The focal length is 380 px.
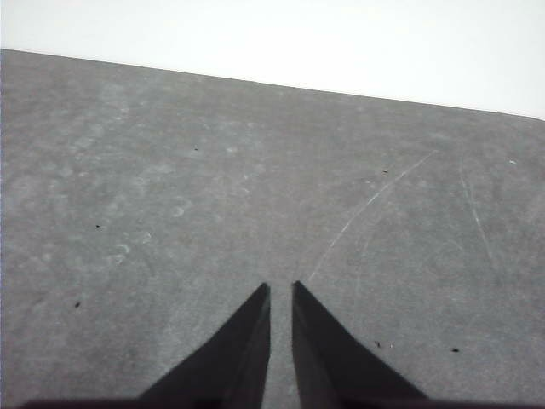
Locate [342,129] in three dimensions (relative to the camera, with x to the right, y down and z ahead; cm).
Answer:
(9.1, -10.7, 55.1)

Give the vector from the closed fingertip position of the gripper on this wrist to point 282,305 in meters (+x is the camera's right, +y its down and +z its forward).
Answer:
(0.001, 0.042, 0.146)

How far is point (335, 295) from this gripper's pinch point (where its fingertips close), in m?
0.17

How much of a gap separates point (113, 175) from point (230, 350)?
13.33 inches

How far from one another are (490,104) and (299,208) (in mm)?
481

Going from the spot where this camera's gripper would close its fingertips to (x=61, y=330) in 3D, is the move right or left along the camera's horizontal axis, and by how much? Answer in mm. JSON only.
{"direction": "left", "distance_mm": 132}

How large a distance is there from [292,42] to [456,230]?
16.46 inches

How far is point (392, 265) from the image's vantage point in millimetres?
317

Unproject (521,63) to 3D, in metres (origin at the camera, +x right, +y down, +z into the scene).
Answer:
(0.392, -0.226, 0.622)

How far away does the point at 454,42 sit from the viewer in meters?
0.61

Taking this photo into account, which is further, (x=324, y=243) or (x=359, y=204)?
(x=359, y=204)

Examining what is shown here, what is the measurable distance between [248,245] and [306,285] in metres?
0.06

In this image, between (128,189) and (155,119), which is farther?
(155,119)

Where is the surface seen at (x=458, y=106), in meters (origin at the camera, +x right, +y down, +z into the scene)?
(0.310, -0.168, 0.667)

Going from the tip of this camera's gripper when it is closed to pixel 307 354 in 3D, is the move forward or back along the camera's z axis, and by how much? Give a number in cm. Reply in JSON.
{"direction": "back", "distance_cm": 3.2}

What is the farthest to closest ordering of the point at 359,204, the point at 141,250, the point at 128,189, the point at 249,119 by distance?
1. the point at 249,119
2. the point at 359,204
3. the point at 128,189
4. the point at 141,250

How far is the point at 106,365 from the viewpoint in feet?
0.72

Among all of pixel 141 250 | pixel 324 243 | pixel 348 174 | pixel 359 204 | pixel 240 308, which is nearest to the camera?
pixel 240 308

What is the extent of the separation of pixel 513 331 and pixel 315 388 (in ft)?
0.83

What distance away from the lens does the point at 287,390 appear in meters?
0.22

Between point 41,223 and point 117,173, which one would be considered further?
point 117,173

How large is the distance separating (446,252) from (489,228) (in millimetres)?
73

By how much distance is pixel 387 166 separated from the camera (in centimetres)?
46.6

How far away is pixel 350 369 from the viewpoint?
0.244 feet

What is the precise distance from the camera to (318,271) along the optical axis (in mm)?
301

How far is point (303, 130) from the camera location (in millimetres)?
529

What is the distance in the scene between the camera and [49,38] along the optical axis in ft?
2.13
